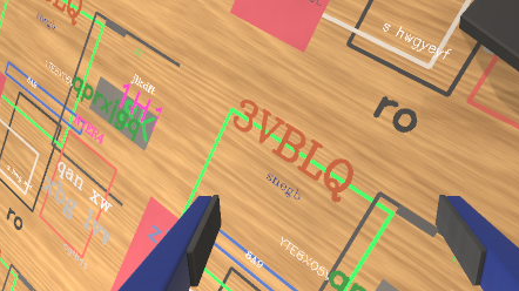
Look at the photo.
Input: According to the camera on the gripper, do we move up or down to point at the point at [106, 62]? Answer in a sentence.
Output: To point straight at the point at [106, 62], the robot's hand shifts in its camera picture up.
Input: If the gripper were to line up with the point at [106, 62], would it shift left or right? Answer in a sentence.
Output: Compared with the jaws, the point at [106, 62] is off to the left.
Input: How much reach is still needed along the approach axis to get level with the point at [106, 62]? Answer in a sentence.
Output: The forward offset of the point at [106, 62] from the gripper's fingertips along the tool axis is 9.0 in.
